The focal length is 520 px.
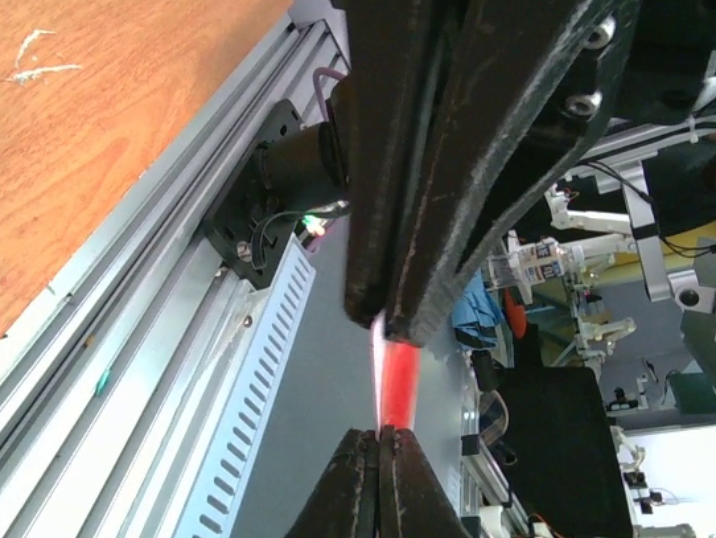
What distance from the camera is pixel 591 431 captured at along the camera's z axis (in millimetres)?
1272

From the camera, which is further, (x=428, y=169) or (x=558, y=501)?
(x=558, y=501)

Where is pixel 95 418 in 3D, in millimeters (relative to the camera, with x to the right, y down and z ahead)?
(-126, 72, 250)

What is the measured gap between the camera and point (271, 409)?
36.4 cm

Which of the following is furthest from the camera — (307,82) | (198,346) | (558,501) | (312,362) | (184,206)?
(558,501)

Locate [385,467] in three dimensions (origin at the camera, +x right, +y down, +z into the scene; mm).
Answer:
(4, 29, 76)

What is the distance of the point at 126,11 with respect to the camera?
1.099 feet

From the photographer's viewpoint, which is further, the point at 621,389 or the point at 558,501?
the point at 621,389

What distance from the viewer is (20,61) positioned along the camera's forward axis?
10.22 inches

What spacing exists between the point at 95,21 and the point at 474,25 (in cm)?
31.0

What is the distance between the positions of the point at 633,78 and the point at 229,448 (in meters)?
0.291

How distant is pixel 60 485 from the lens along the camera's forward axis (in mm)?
228

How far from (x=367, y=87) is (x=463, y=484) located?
2.218 ft

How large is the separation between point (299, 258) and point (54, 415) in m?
0.240

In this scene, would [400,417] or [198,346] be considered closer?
[400,417]

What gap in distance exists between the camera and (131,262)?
0.297 metres

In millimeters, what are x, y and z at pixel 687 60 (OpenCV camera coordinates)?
(71, -45, 107)

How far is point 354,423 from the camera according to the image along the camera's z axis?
1.525ft

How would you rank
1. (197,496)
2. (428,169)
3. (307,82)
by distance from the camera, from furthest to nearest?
(307,82), (197,496), (428,169)

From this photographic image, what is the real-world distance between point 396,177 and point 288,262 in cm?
34.6

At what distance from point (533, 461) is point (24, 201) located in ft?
4.230

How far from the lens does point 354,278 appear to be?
0.091 m

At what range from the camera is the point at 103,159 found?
0.957ft
